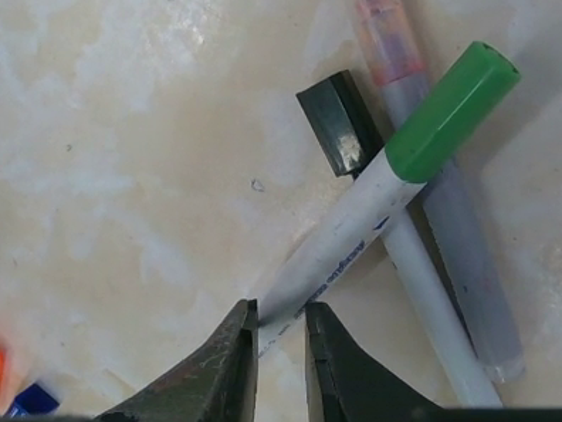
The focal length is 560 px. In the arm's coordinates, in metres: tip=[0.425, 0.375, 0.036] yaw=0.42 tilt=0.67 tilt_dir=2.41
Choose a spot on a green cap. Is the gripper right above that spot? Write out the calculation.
Green cap: pixel (483, 76)
Going straight down, the gripper lands at: (284, 301)
Offset right in the image ≈ 0.045 m
Offset up in the image ≈ 0.059 m
Image right, in the arm's axes = (cos(yaw), sin(yaw)) = (cos(0.42), sin(0.42)) = (0.913, 0.408)
Image up, in the arm's axes = (-sin(yaw), cos(yaw)) = (-0.408, 0.913)
Move = offset right · image right + offset up · image up = 0.045 · (0.913, 0.408) + 0.059 · (-0.408, 0.913) = (0.017, 0.072) m
New position = tip + move = (0.425, 0.375) + (0.017, 0.072) = (0.442, 0.447) m
Distance to move = √(0.017² + 0.072²) = 0.074 m
Lined up (within 0.02 m)? 0.074 ≥ 0.02, so no
